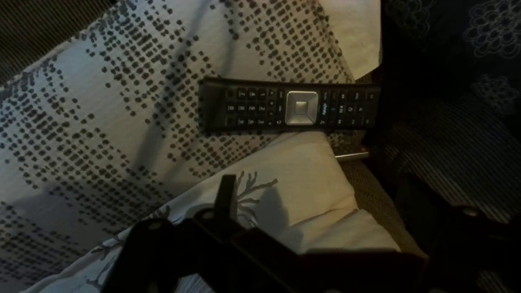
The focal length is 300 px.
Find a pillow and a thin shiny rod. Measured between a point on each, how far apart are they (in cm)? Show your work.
Pillow: pixel (134, 81), depth ~ 27.5 cm
Thin shiny rod: pixel (352, 156), depth ~ 48.3 cm
Difference across the image ~ 27.4 cm
Depth difference = 48.3 - 27.5 = 20.8 cm
Total distance = sqrt(difference across the image**2 + depth difference**2) = sqrt(27.4**2 + 20.8**2) = 34.4 cm
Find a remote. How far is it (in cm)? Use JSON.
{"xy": [301, 107], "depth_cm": 29.3}
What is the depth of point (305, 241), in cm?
27.6
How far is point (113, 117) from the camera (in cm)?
27.9
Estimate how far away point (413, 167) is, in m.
0.435
